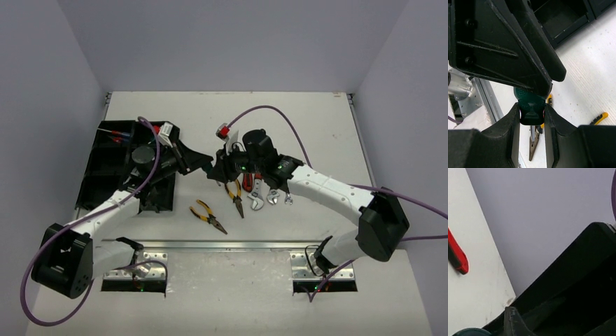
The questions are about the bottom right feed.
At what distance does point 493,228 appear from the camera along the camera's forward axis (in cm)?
81.1

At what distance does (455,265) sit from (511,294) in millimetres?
276

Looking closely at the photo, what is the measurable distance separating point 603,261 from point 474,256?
0.51m

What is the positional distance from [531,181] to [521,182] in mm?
25

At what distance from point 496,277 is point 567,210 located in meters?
0.25

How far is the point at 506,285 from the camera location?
76.8 cm

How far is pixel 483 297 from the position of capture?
0.63 meters

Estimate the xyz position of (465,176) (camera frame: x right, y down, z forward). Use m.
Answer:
(-0.170, -0.191, 0.730)

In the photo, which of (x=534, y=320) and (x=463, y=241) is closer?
(x=534, y=320)

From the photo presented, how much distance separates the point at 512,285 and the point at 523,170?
1.042ft

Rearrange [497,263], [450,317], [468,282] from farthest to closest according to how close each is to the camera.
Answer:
[497,263] > [468,282] > [450,317]

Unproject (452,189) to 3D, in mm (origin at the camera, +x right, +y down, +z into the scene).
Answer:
(-181, -143, 644)

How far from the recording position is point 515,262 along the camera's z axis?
823mm

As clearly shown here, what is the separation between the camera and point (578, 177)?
2.442 ft

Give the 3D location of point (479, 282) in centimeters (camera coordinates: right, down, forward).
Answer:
(-11.8, 6.8, 62.6)

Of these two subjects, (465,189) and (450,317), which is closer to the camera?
(450,317)

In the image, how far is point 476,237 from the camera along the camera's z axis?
0.68 m

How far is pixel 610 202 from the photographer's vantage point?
744 millimetres

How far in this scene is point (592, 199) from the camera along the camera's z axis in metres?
0.75

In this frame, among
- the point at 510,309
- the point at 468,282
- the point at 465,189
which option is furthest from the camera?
the point at 465,189

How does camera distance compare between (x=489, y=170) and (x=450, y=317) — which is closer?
(x=450, y=317)

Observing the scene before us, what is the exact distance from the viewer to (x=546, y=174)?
756 millimetres

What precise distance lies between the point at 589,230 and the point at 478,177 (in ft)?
2.21
